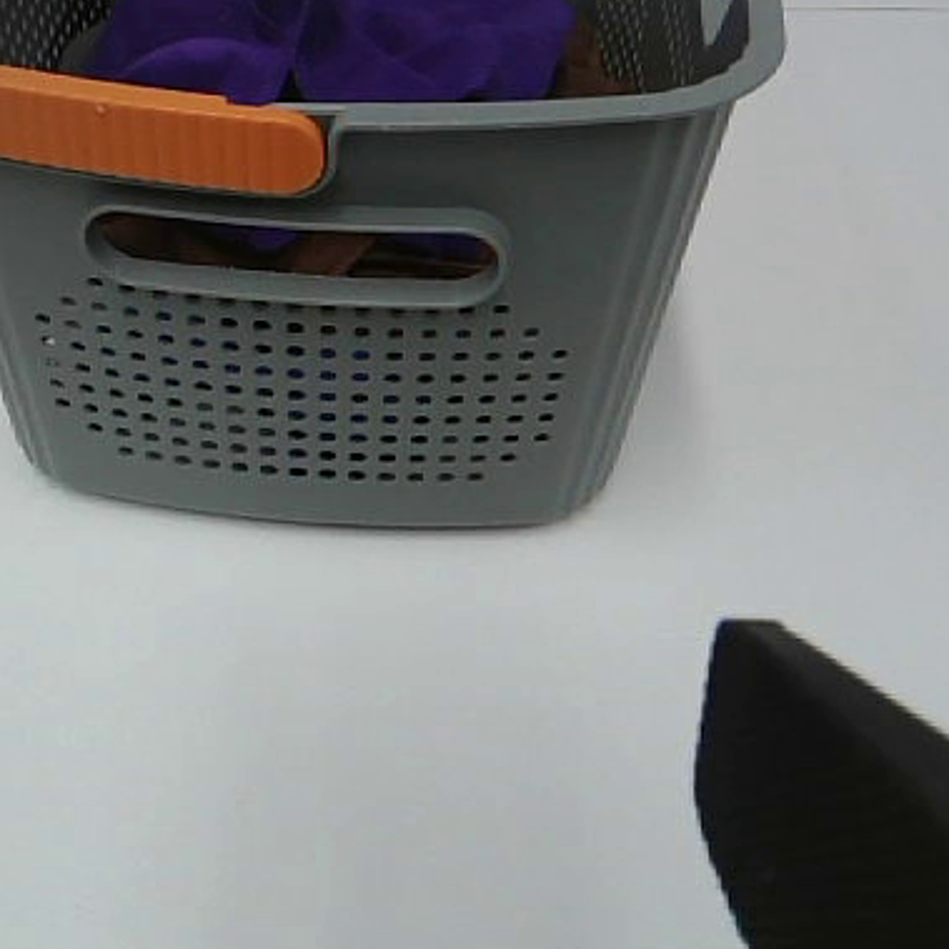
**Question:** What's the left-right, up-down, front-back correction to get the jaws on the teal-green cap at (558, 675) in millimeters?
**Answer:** I'd need a view that shows the teal-green cap, and this one doesn't.

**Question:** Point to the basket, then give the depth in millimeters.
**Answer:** (319, 384), 401 millimeters

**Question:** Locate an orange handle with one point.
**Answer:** (78, 106)

